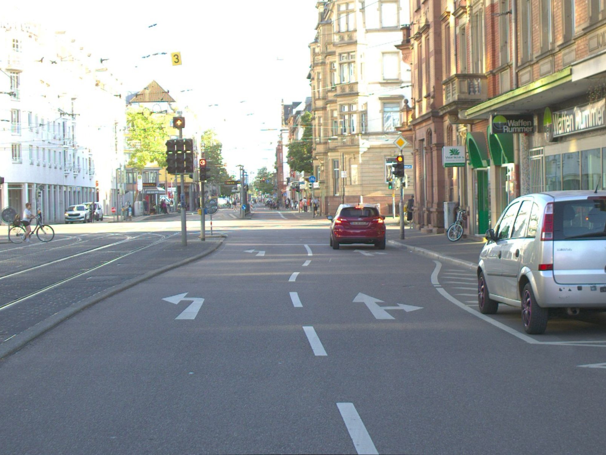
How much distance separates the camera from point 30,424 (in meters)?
8.66

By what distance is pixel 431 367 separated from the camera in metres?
11.9

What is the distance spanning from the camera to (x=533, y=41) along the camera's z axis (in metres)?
36.1

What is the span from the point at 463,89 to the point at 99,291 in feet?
78.1

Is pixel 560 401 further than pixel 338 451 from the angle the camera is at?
Yes

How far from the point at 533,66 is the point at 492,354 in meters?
23.9

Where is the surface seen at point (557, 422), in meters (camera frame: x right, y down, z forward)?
(1.78, 1.36, 9.09)

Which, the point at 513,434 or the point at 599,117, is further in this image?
the point at 599,117

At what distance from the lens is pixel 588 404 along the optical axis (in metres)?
9.89

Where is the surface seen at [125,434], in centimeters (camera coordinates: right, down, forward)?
(-114, 132, 832)

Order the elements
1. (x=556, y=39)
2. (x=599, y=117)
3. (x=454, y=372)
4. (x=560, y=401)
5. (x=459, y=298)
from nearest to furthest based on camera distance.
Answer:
(x=560, y=401), (x=454, y=372), (x=459, y=298), (x=599, y=117), (x=556, y=39)

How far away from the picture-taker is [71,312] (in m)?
16.6

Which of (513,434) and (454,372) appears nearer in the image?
(513,434)

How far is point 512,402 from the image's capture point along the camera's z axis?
9891mm

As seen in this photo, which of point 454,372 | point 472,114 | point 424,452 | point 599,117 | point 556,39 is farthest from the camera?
point 472,114

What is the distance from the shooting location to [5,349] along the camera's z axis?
12.6 m

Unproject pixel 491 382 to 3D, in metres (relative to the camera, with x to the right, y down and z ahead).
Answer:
(1.59, 1.29, 10.93)

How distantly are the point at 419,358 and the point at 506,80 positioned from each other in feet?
93.4

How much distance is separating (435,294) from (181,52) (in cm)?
1814

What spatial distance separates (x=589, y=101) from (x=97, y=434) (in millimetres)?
22553

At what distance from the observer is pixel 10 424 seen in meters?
8.65

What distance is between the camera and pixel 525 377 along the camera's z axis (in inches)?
445

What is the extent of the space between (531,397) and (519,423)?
1362 millimetres
